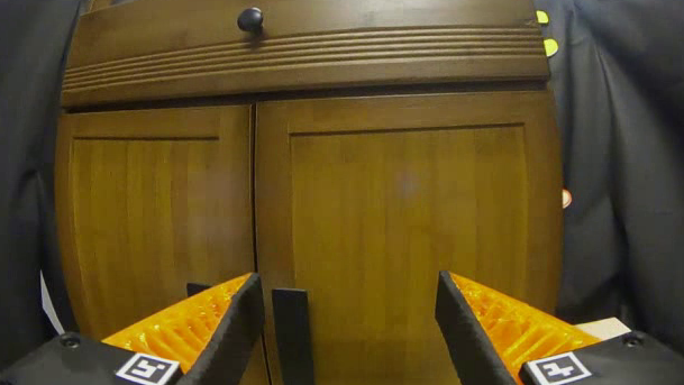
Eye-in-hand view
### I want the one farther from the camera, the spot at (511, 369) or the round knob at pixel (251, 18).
the round knob at pixel (251, 18)

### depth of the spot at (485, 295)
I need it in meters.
0.130m

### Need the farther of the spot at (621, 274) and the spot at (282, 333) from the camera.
the spot at (621, 274)

